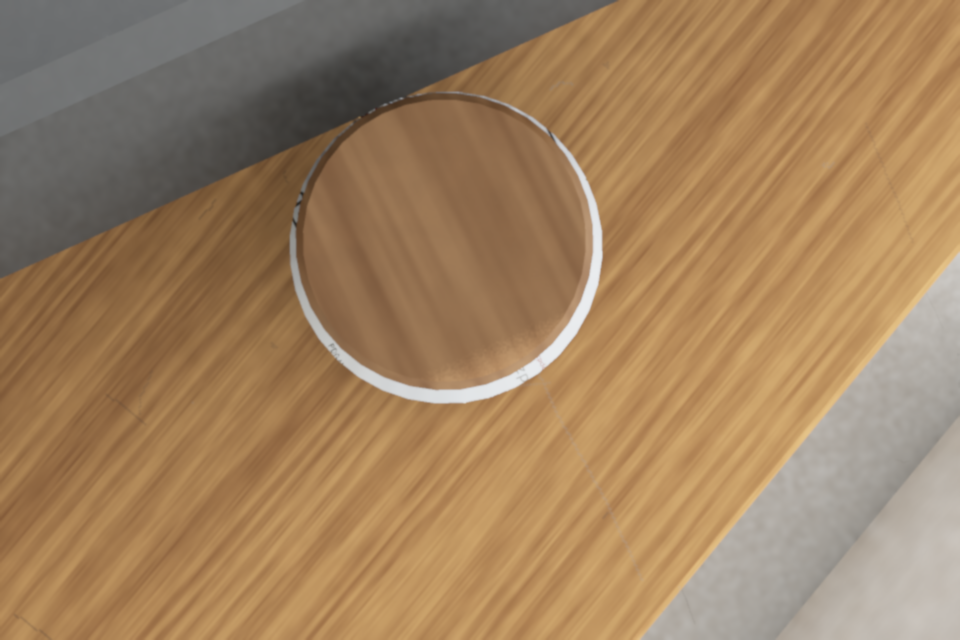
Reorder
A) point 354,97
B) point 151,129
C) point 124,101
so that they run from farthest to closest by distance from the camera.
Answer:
point 354,97 → point 151,129 → point 124,101

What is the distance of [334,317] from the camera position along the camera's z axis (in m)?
0.466

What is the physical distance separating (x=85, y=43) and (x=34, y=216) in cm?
8.8

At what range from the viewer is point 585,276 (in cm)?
46.7

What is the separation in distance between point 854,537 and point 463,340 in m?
0.799

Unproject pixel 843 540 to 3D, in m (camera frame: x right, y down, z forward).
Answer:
(0.227, 0.137, 1.217)

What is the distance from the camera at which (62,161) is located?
45.5 centimetres

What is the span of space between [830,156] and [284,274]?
165 millimetres

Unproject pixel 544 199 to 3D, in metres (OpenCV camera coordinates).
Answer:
(0.015, -0.029, 0.467)

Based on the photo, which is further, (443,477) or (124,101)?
(443,477)

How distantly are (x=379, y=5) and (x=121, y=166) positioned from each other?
9.0cm

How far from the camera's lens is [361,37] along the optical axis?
0.468 meters

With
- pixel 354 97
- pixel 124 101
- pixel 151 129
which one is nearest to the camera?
pixel 124 101

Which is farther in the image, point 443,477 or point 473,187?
point 443,477

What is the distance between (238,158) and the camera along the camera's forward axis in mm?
554

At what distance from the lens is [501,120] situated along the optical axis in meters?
0.468

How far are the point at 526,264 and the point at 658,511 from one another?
0.133 metres

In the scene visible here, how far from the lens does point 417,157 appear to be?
0.467m

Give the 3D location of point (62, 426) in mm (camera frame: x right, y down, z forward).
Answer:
(-123, 31, 574)

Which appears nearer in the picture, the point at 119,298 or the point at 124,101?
the point at 124,101

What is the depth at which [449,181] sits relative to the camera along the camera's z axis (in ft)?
1.533

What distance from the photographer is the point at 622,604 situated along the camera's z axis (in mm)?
571

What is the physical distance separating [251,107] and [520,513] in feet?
0.503
